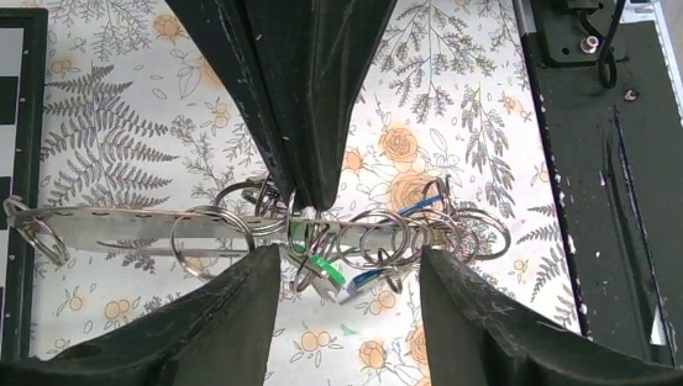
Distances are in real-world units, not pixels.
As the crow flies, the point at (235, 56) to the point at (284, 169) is 3 centimetres.
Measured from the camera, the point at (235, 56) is 12 centimetres away.
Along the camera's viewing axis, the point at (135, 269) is 36 centimetres out.
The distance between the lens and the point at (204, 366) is 8 centimetres.
